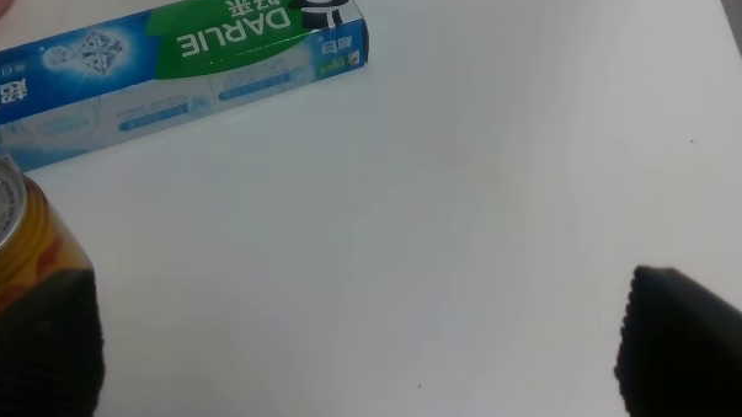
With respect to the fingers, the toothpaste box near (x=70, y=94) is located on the left.
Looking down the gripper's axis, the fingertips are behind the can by 7.1 inches.
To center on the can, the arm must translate left.
